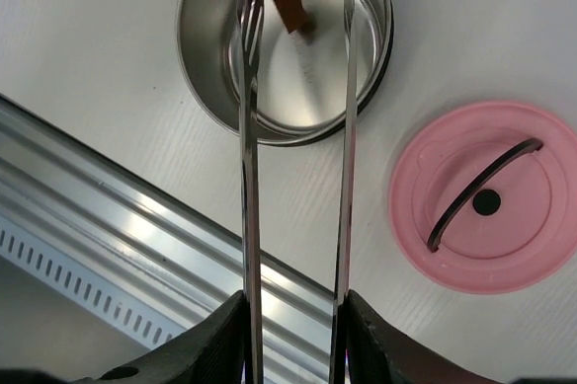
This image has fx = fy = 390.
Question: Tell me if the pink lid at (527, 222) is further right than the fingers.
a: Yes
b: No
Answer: a

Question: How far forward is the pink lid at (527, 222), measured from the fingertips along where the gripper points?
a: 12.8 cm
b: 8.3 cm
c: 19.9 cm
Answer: b

